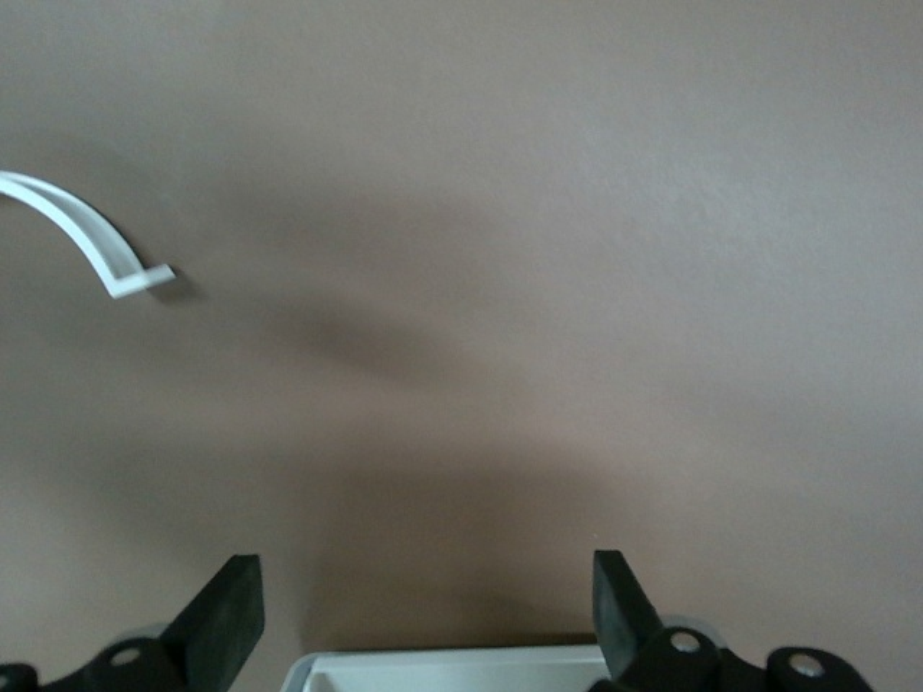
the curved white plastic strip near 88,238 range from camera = 0.293 m
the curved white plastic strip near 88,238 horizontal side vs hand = left
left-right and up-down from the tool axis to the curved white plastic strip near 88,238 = 0.190 m to the left, 0.111 m up
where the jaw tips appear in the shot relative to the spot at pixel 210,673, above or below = above
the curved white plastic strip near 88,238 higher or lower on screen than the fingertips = higher
